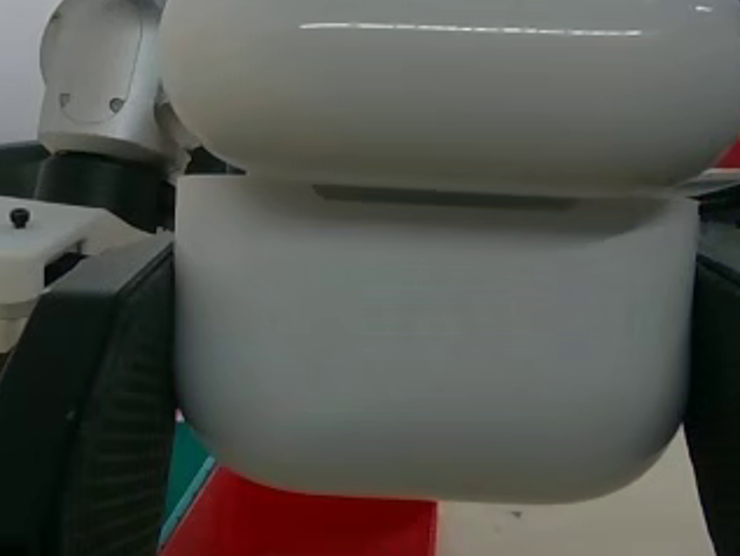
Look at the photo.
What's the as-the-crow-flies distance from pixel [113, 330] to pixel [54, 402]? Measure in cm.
1.0 centimeters
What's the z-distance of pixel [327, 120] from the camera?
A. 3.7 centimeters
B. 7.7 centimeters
B.
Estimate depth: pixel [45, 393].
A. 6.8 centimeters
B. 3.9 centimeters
A.
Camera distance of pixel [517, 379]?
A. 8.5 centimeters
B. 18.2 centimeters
A.
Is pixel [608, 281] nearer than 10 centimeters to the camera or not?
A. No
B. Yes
B.
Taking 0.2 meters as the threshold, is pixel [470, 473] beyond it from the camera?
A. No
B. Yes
A.
